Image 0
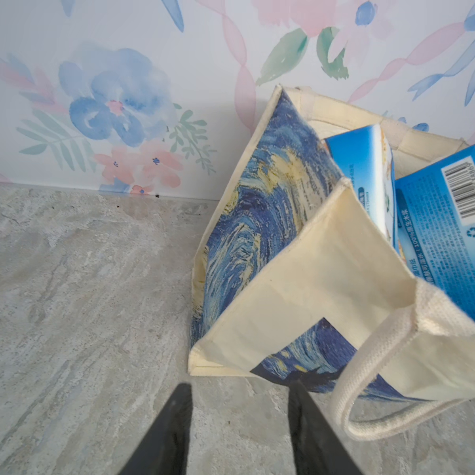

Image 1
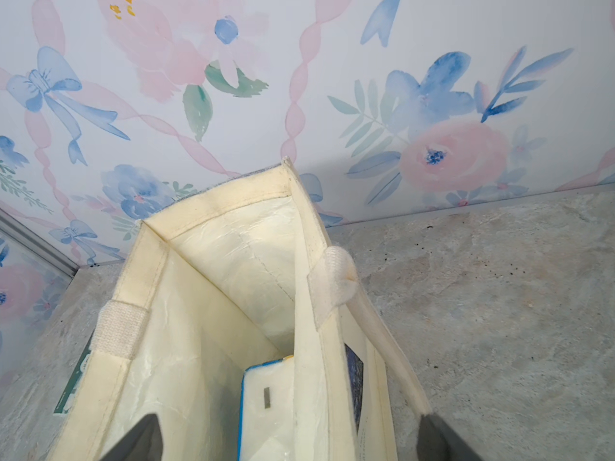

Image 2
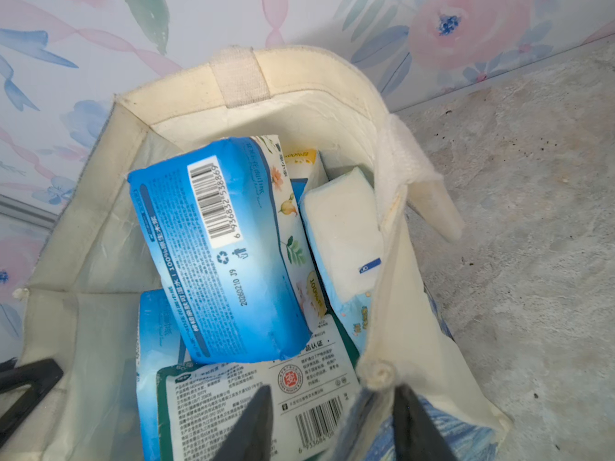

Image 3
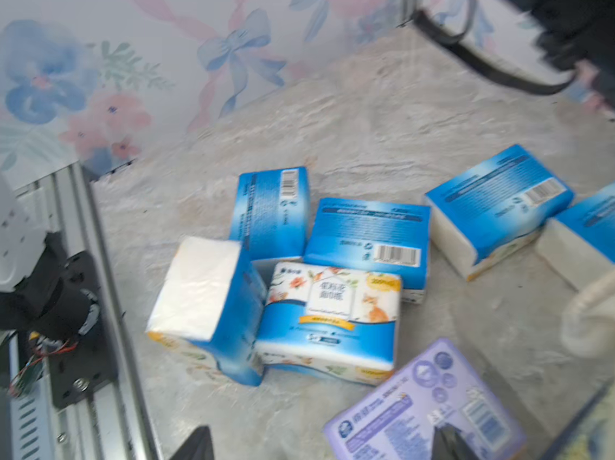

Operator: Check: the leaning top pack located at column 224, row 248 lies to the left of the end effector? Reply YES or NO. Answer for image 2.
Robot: YES
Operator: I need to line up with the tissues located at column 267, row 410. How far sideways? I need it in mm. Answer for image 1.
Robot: left by 30
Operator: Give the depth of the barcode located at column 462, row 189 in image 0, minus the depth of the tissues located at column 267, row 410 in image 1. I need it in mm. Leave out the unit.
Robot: -112
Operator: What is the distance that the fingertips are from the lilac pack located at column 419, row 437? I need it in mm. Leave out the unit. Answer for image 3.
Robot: 236
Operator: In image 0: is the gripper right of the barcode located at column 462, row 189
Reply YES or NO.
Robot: NO
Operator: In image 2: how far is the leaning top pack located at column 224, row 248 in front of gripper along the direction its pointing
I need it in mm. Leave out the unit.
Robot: 105
